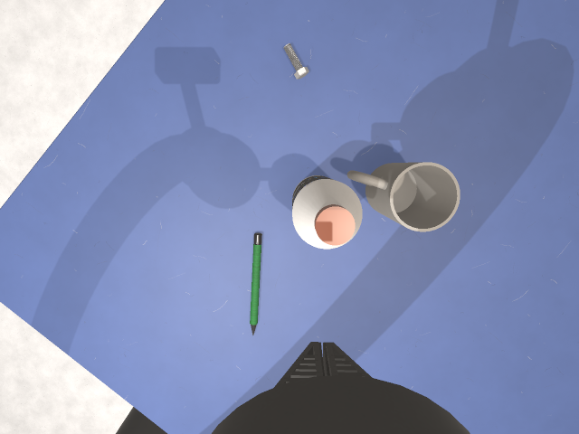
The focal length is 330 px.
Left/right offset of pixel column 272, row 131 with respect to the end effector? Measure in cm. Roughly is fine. 5 cm left.
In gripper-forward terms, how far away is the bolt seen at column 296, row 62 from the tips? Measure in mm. About 289 mm.
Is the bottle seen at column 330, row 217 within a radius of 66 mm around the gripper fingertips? Nope.
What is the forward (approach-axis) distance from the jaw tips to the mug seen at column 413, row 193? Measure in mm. About 299 mm.
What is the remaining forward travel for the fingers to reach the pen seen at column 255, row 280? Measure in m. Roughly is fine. About 0.29 m.
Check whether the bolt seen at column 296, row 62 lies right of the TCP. Nope.
